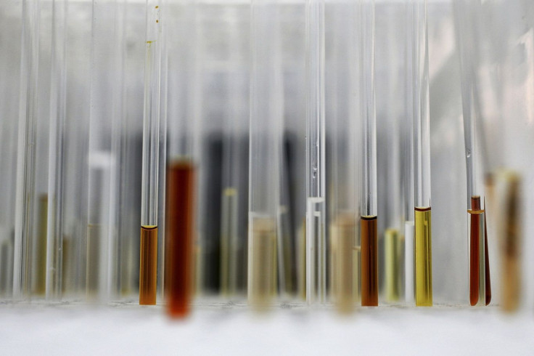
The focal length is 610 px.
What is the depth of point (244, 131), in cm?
28.2
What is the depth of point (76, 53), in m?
0.285
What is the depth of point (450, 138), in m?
0.280
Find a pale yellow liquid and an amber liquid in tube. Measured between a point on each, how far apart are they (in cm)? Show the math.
Pale yellow liquid: at (423, 257), depth ≈ 27.1 cm
Amber liquid in tube: at (179, 237), depth ≈ 26.8 cm
Difference in the image plane ≈ 10.8 cm
Depth difference = 27.1 - 26.8 = 0.3 cm
Straight-line distance = √(difference in the image plane² + depth difference²) = √(10.8² + 0.3²) = 10.8 cm
